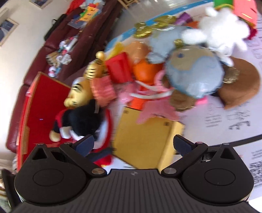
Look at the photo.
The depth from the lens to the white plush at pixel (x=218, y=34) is 15 centimetres.
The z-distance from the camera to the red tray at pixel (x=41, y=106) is 34 centimetres.
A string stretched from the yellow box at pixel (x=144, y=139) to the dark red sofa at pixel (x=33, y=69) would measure 190 centimetres.
